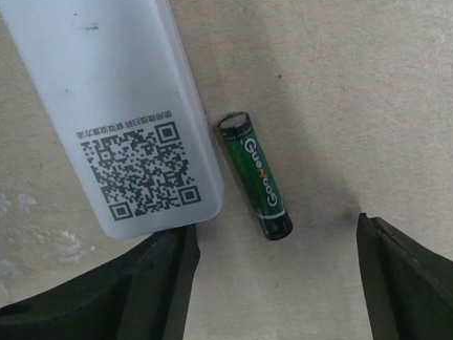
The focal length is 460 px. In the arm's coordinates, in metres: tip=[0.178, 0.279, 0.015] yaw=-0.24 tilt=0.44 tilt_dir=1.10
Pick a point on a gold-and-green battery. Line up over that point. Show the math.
Gold-and-green battery: at (236, 126)
Where the gripper would land: (277, 214)
Offset right in the image ~ -0.012 m
Offset up in the image ~ 0.032 m
Image right, in the arm's axes = (cos(yaw), sin(yaw)) = (cos(-0.24), sin(-0.24)) = (0.971, -0.238)
Image up, in the arm's axes = (-sin(yaw), cos(yaw)) = (0.238, 0.971)
Move = offset right * image right + offset up * image up = -0.012 * (0.971, -0.238) + 0.032 * (0.238, 0.971) = (-0.004, 0.034) m
Target = tip + move = (0.178, 0.279) + (-0.004, 0.034) = (0.174, 0.313) m
Length of the move = sqrt((-0.004)**2 + 0.034**2) = 0.034 m
Lined up to begin with (within 0.02 m)? 0.034 >= 0.02, so no
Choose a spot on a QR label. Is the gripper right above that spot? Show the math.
QR label: at (136, 158)
Where the gripper would land: (277, 214)
Offset right in the image ~ -0.038 m
Offset up in the image ~ 0.030 m
Image right, in the arm's axes = (cos(yaw), sin(yaw)) = (cos(-0.24), sin(-0.24)) = (0.971, -0.238)
Image up, in the arm's axes = (-sin(yaw), cos(yaw)) = (0.238, 0.971)
Move = offset right * image right + offset up * image up = -0.038 * (0.971, -0.238) + 0.030 * (0.238, 0.971) = (-0.030, 0.038) m
Target = tip + move = (0.178, 0.279) + (-0.030, 0.038) = (0.148, 0.317) m
Length of the move = sqrt((-0.030)**2 + 0.038**2) = 0.048 m
Lined up (within 0.02 m)? 0.048 >= 0.02, so no
